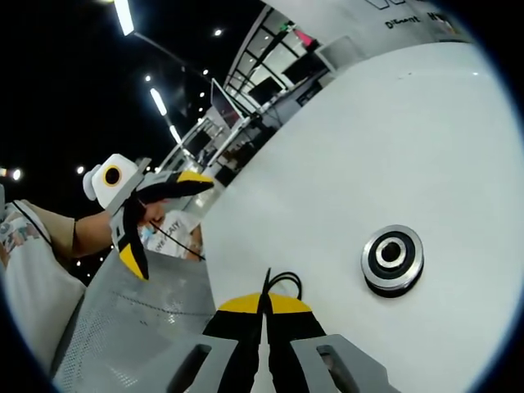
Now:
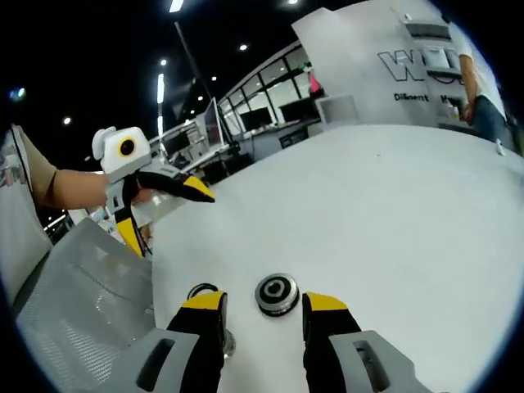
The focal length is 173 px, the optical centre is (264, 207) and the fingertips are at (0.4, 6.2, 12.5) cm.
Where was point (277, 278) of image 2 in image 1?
[391, 235]
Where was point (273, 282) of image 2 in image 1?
[386, 241]
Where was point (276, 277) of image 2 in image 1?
[389, 233]
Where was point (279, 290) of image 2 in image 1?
[399, 253]
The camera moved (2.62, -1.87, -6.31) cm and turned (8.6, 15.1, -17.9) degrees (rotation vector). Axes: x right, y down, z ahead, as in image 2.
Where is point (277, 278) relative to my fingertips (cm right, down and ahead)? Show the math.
Match in image 1: (391, 235)
Lens distortion: too large to triangulate
Estimated depth ≈ 16.1 cm
Right of the camera ≈ 1.3 cm
Down from the camera ≈ 7.0 cm
From the fingertips = (right, down, depth) − fingertips = (1.3, 7.0, 16.1) − (0.4, 6.2, 12.5) = (0.9, 0.8, 3.6) cm
Between the fingers? no
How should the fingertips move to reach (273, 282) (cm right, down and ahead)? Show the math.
Match in image 1: (386, 241)
Lens distortion: too large to triangulate
Estimated depth ≈ 15.9 cm
Right of the camera ≈ 0.9 cm
Down from the camera ≈ 7.3 cm
From the fingertips = (right, down, depth) − fingertips = (0.9, 7.3, 15.9) − (0.4, 6.2, 12.5) = (0.5, 1.1, 3.4) cm
Between the fingers? no
